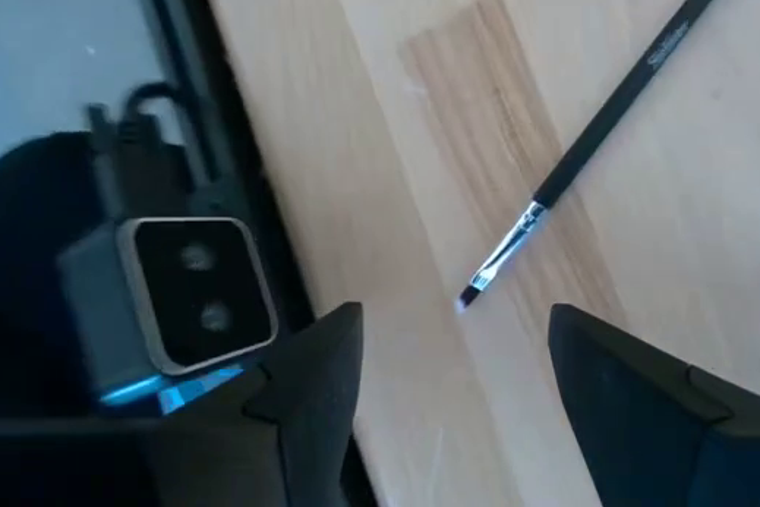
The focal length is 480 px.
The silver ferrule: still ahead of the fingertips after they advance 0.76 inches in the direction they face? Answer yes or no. Yes
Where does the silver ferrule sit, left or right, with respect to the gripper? Right
